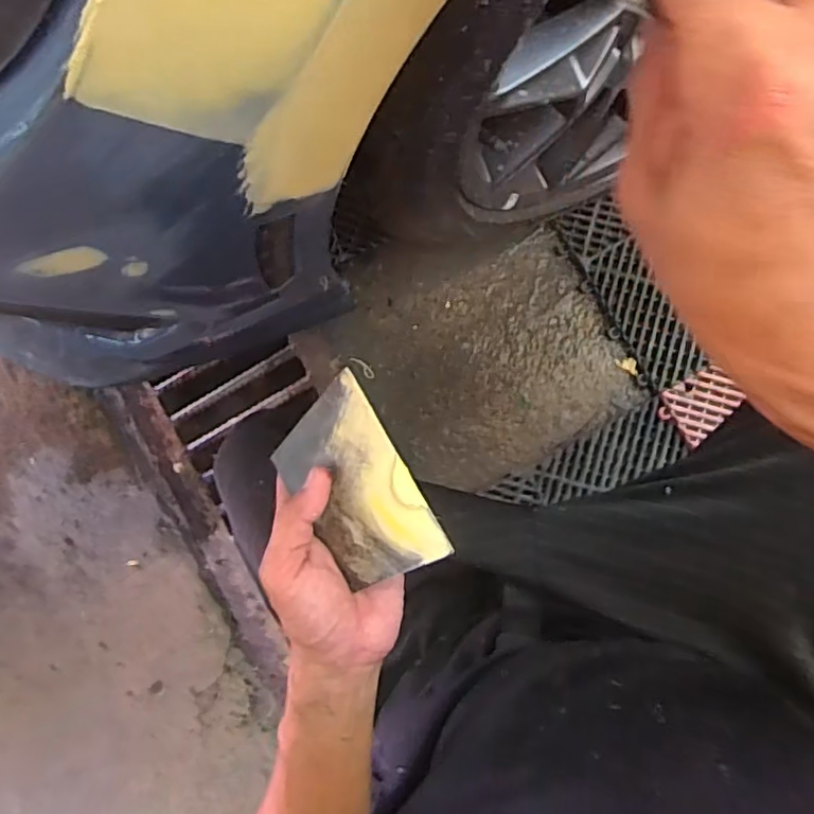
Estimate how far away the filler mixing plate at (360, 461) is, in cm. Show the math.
Edge pixels: (337, 374), (443, 559)
Actual size: about 13.0 cm
Size in pixels = sqrt((443 - 337)^2 + (559 - 374)^2) = 213 px
Focal length: about 640 px
Distance from the camera = focal length * actual size / size in pixels = 640 * 13.0 / 213 = 39.1 cm
